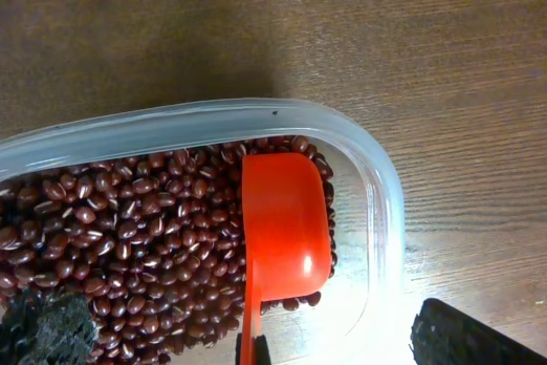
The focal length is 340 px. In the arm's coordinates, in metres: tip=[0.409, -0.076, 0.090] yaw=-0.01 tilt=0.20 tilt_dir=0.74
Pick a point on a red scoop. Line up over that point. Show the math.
Red scoop: at (286, 226)
Going straight down, the gripper lands at: (239, 234)
Gap right in the picture ~ 0.016 m
Gap up in the picture ~ 0.012 m
Picture right, in the arm's axes = (cos(yaw), sin(yaw)) = (cos(-0.01), sin(-0.01)) = (1.000, -0.010)
Picture up, in the arm's axes = (-sin(yaw), cos(yaw)) = (0.010, 1.000)
Move = gap right * picture right + gap up * picture up = 0.016 * (1.000, -0.010) + 0.012 * (0.010, 1.000) = (0.016, 0.012) m
Target = tip + move = (0.409, -0.076) + (0.016, 0.012) = (0.425, -0.064) m
Distance to move = sqrt(0.016**2 + 0.012**2) = 0.02000 m
Lined up to begin with (within 0.02 m)? 0.02000 >= 0.02, so no
